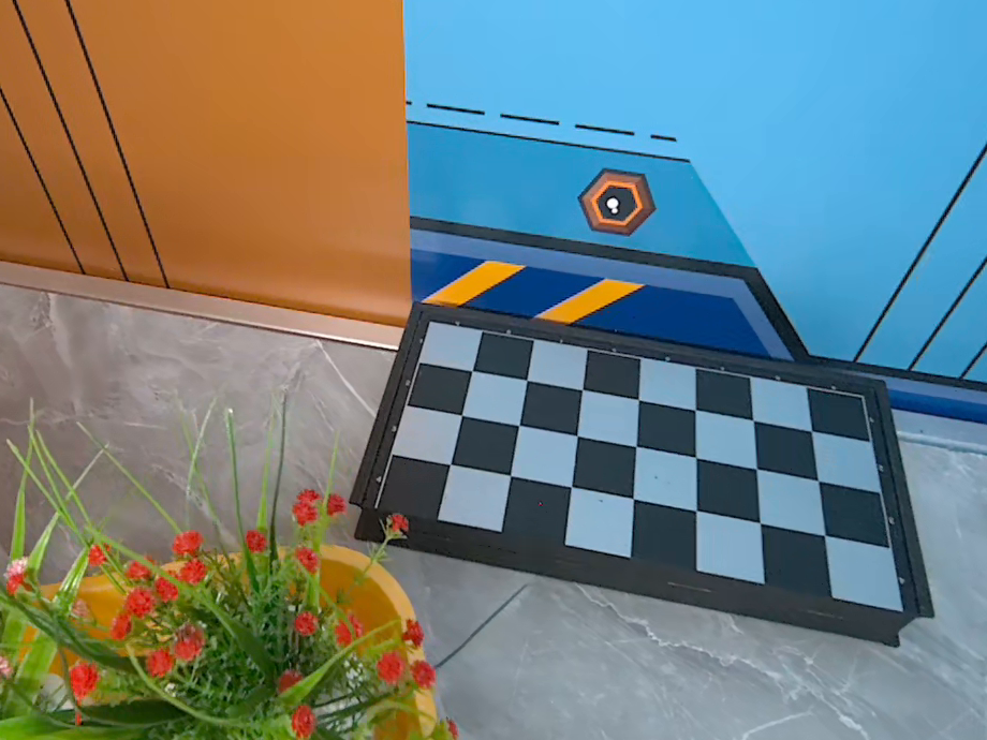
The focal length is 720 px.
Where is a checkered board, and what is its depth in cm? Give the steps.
Pixel: (605, 459)
Edges: (381, 409), (910, 515)
Size in the image = √((910 - 381)² + (515 - 409)²) = 540 px
Real size ≈ 31.5 cm
Distance = focal length × real size / size in the image = 720 × 31.5 / 540 = 42.0 cm
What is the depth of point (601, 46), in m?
0.39
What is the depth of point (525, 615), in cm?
41.1
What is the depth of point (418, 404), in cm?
44.9
